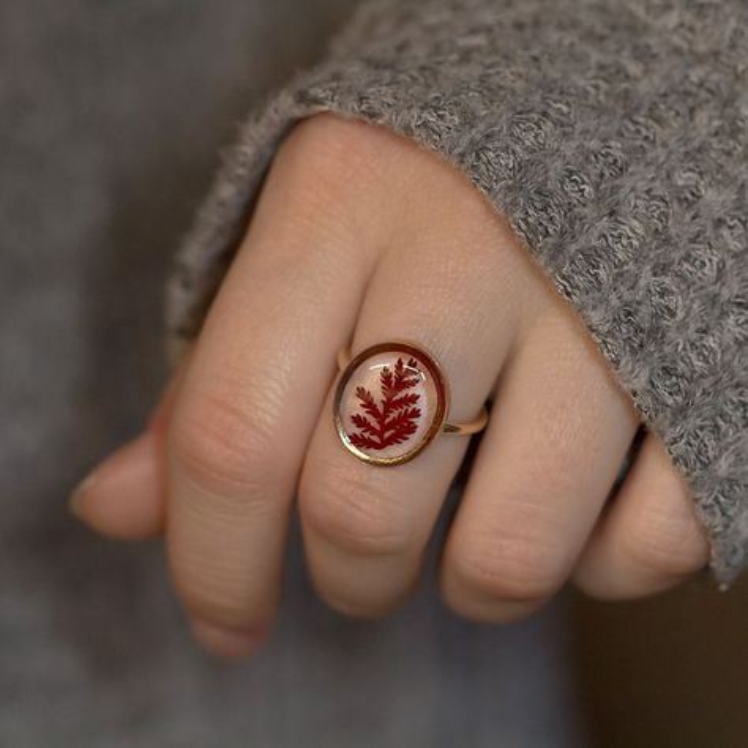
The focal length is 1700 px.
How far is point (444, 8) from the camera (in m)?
0.24
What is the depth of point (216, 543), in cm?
22.9
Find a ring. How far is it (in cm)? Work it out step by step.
Position in the image: (393, 403)
Opposite edges: (335, 388), (483, 428)
Apparent span = √((483 - 335)² + (428 - 388)²) = 153 px
True span ≈ 1.9 cm
Distance from the camera = focal length × true span / apparent span = 1700 × 1.9 / 153 = 21.1 cm
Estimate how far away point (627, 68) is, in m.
0.22
